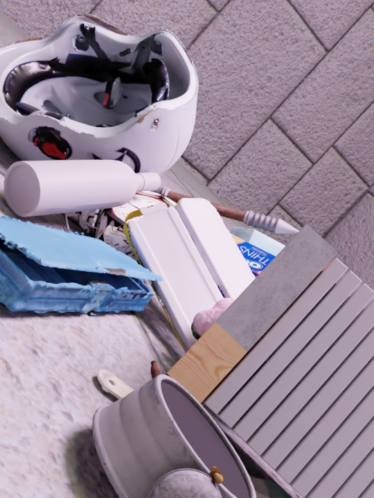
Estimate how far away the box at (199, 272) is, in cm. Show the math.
Edges: (130, 219), (192, 344)
Physical span ≈ 14.6 cm
Span in the image = √((192 - 130)² + (344 - 219)²) = 140 px
Focal length ≈ 640 px
Depth = focal length · physical span / span in the image = 640 · 14.6 / 140 = 66.7 cm
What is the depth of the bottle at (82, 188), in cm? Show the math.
Edges: (3, 189), (160, 186)
Physical span ≈ 16.6 cm
Span in the image = √((160 - 3)² + (189 - 186)²) = 157 px
Depth = focal length · physical span / span in the image = 640 · 16.6 / 157 = 67.7 cm
